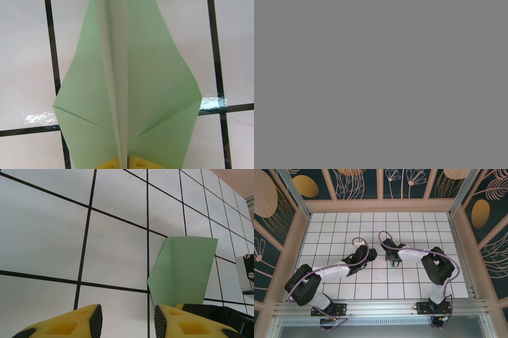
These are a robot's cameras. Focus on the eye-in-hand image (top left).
Prompt: how much left or right till im lined up with the paper plane located at (156, 85)
(Unit: m)
Response: 0.02 metres to the right.

Prompt: Would you say the end effector should go up or down, in its camera view, to point directly at the paper plane located at (156, 85)?
Response: Up.

Prompt: would 0.05 metres of forward travel leave the gripper short of the paper plane located at (156, 85)
Response: No.

